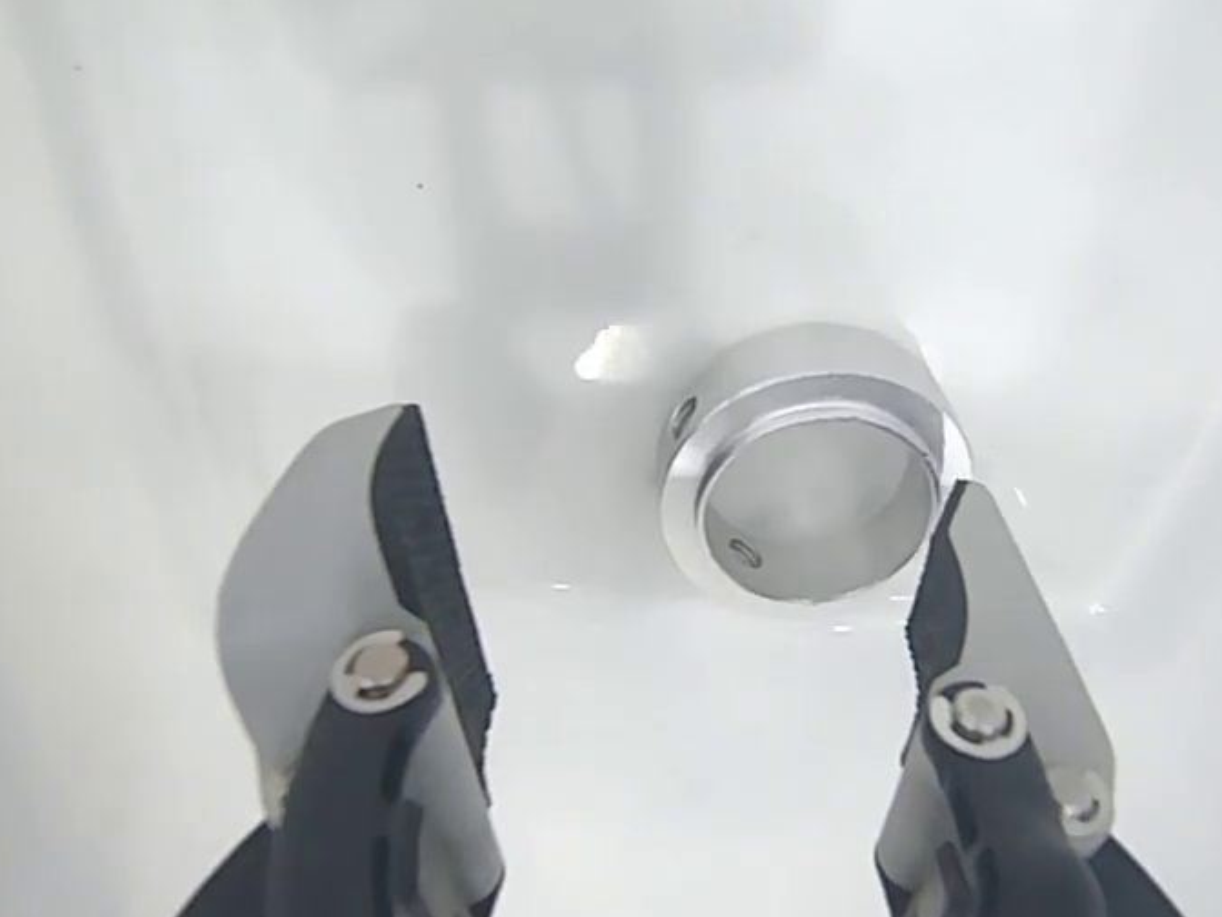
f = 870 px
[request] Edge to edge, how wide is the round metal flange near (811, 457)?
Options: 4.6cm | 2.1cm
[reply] 4.6cm
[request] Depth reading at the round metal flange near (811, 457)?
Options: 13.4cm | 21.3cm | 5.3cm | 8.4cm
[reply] 13.4cm
